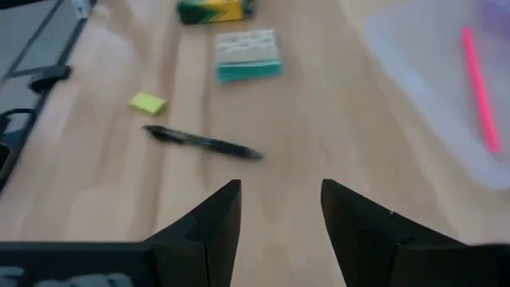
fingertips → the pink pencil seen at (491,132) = 22 cm
